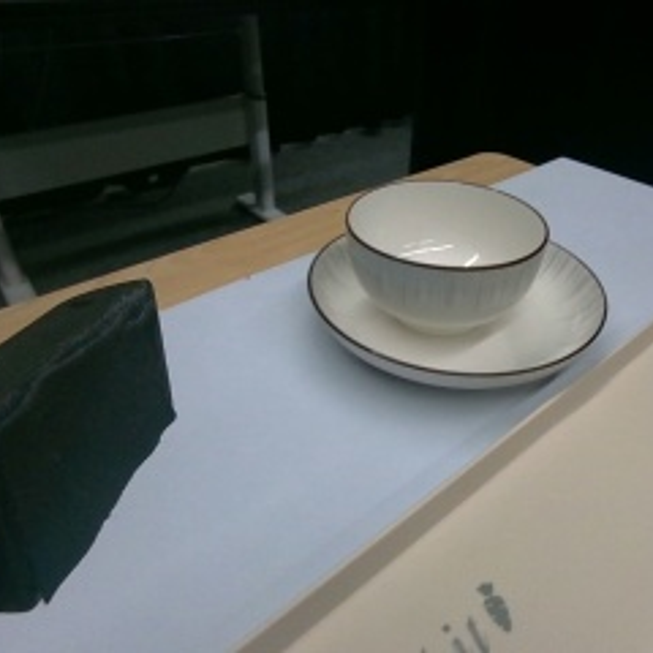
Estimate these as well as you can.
Prompt: Before I pick it up, is the bowl located at <444, 238> wider than 4cm?
A. Yes
B. No
Response: A

Prompt: In this picture, how far from the camera is the tray located at <621, 537>?
A. 51.6cm
B. 25.3cm
Response: B

